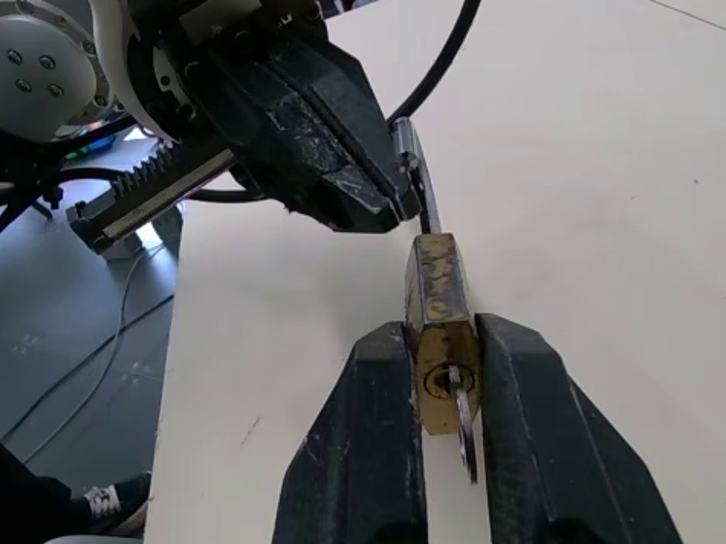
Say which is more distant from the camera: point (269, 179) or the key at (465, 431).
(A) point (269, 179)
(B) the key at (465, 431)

(A) point (269, 179)

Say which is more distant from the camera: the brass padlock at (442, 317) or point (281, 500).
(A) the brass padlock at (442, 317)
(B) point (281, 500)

(A) the brass padlock at (442, 317)

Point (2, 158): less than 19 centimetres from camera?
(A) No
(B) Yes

(A) No

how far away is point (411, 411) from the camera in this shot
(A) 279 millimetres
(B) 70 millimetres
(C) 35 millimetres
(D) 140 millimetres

(B) 70 millimetres

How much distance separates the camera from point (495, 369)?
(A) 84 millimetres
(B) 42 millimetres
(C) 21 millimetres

(A) 84 millimetres

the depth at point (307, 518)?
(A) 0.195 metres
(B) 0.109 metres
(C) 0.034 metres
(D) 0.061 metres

(D) 0.061 metres

